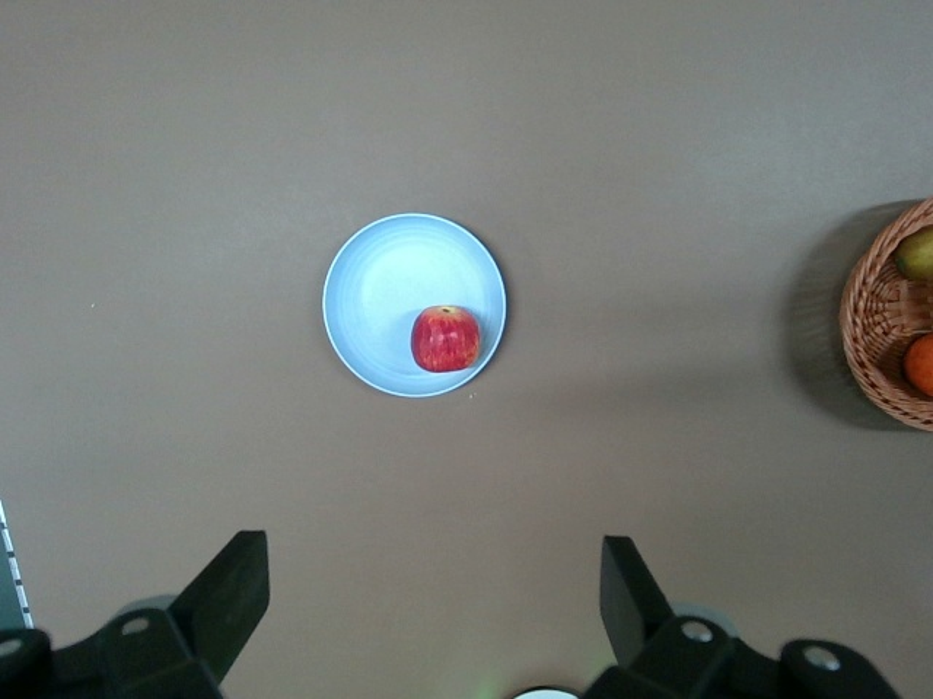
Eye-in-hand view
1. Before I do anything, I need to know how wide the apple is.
2.8 inches
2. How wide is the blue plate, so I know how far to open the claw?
7.9 inches
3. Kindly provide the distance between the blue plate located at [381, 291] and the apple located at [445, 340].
4.2 inches
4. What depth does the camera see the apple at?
22.5 inches
